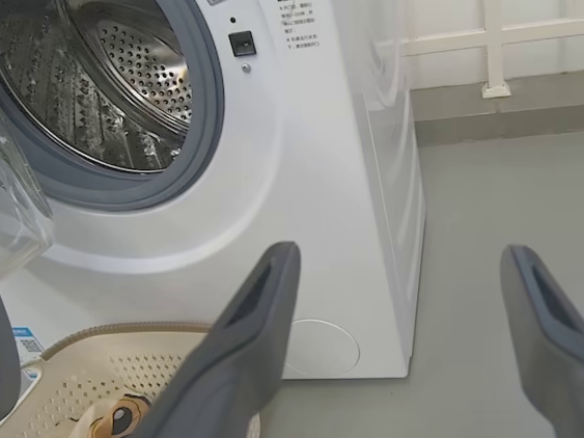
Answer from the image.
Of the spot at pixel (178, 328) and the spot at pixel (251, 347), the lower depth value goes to the spot at pixel (251, 347).
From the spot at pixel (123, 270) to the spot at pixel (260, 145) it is 25.5 cm.
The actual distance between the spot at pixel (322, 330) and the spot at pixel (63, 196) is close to 33.4 cm.
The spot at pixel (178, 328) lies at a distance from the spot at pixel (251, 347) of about 63.0 cm.
